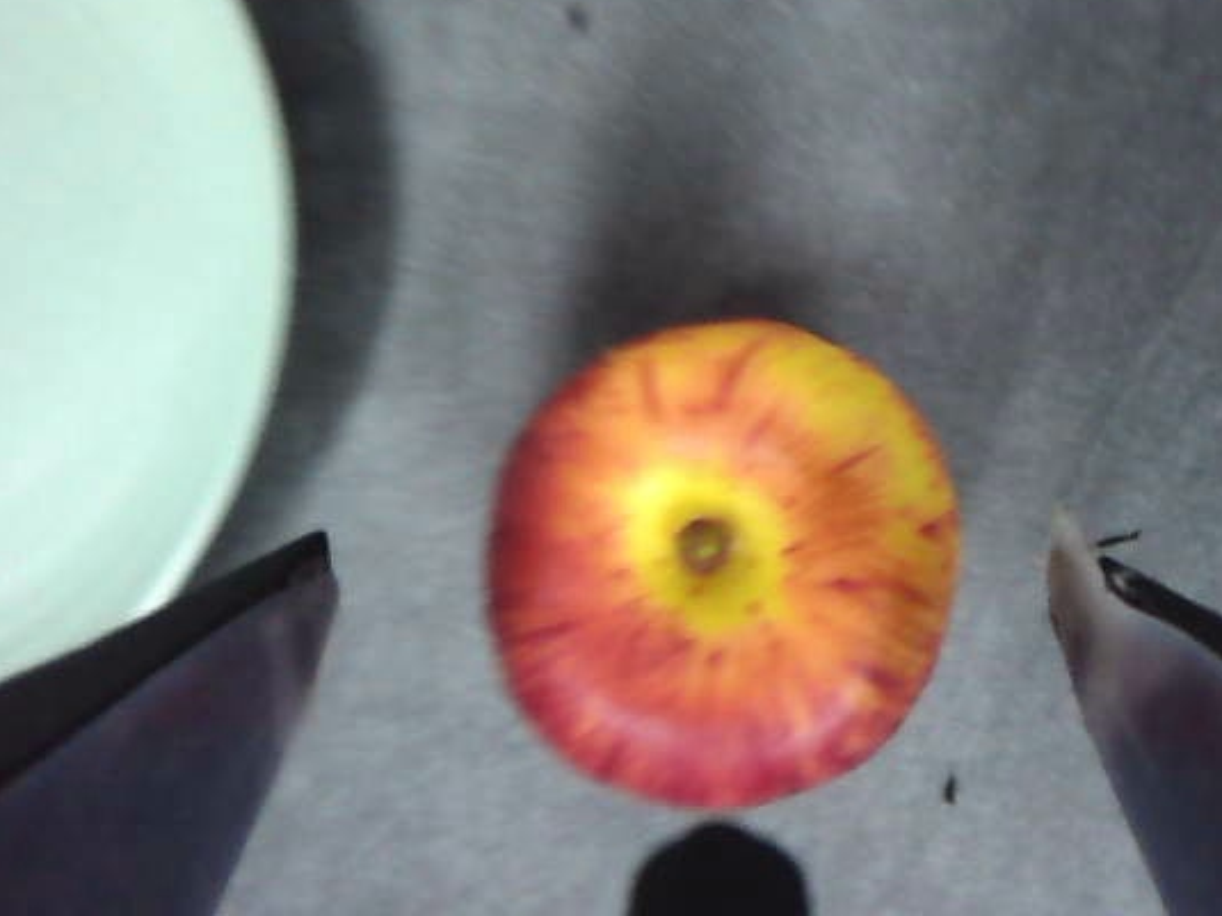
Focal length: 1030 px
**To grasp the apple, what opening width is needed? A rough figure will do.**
7 cm

